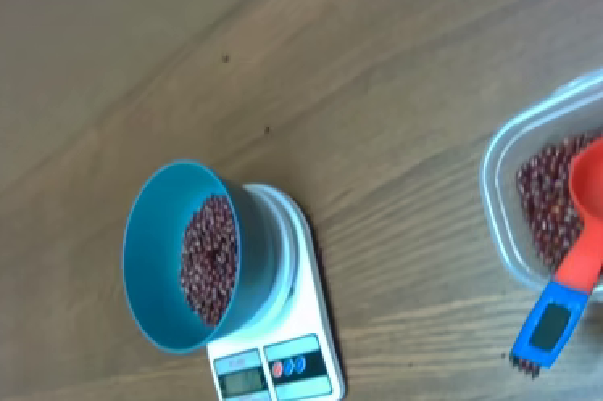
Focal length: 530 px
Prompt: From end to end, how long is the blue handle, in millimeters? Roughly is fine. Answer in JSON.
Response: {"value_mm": 45}

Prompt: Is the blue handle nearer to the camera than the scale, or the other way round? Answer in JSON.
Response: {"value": "blue handle"}

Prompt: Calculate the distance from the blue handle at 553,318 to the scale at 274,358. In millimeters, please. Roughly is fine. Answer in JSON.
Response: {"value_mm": 276}

